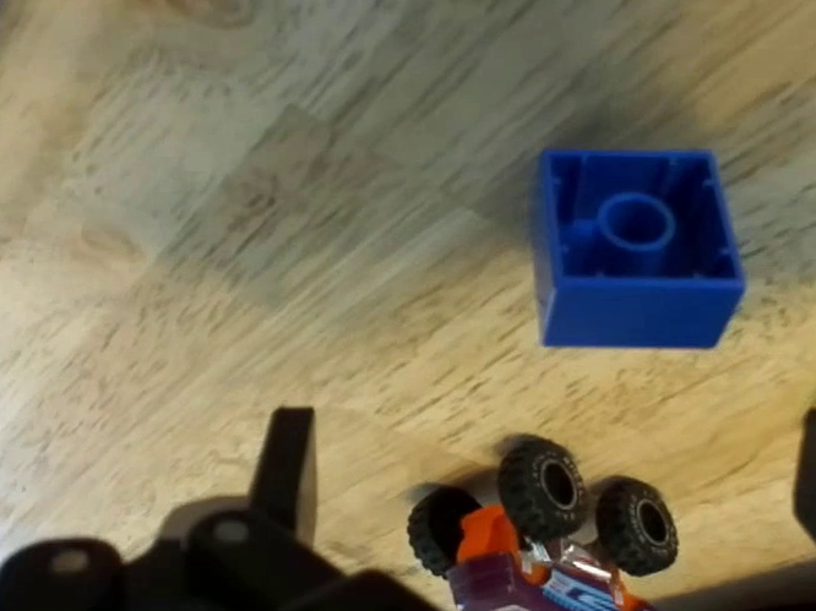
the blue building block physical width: 33 mm
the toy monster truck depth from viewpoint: 249 mm
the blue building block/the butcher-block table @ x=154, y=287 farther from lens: The butcher-block table
